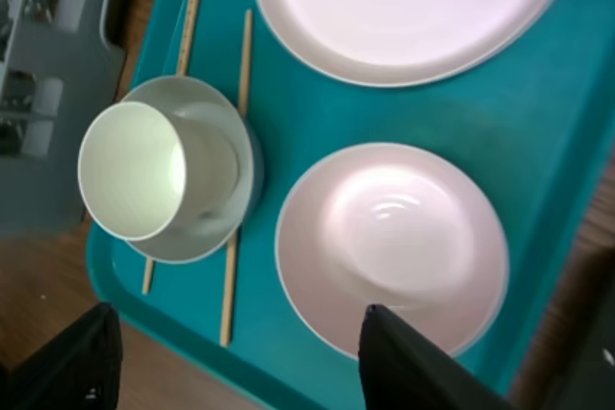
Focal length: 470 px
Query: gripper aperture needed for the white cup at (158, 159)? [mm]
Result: around 89mm
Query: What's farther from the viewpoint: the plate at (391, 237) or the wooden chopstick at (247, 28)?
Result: the wooden chopstick
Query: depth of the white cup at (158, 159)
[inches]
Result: around 10.0in
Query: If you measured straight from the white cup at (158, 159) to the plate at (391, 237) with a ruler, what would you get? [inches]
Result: around 5.7in
